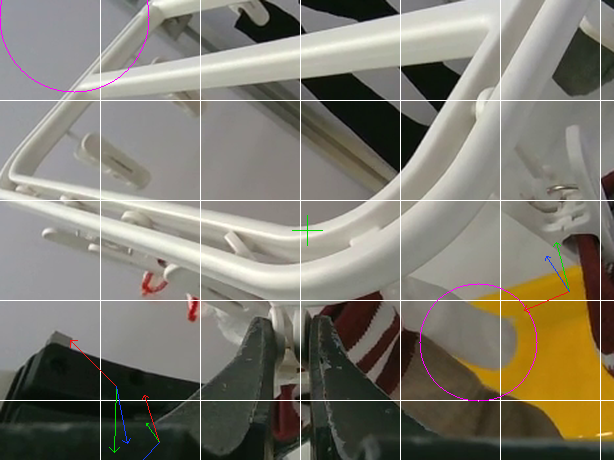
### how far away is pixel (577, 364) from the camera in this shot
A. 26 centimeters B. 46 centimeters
B

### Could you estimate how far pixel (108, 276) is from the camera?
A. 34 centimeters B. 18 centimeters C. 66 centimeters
C

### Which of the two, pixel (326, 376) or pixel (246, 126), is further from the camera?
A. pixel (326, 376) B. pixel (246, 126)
B

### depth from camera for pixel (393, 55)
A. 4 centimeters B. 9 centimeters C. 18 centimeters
C

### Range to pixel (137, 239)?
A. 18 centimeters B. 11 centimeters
A

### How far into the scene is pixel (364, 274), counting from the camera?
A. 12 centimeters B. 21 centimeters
A

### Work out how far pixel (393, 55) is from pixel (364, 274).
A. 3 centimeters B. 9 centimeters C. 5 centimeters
B

